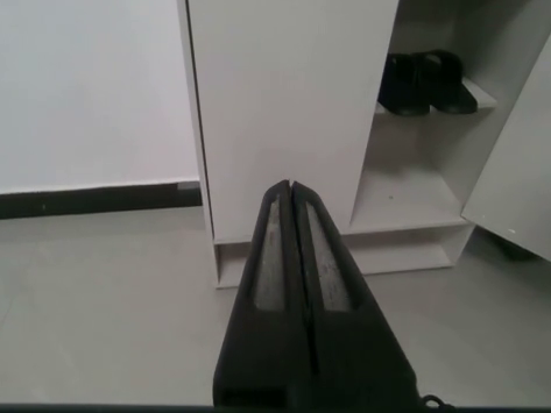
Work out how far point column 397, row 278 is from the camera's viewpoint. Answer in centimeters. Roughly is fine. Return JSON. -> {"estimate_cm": 83}
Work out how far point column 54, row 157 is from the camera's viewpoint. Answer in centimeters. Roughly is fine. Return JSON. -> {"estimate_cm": 83}
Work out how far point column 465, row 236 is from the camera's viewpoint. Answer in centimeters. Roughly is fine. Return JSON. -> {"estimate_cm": 79}
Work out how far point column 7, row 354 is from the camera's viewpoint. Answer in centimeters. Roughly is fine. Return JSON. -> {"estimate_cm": 68}
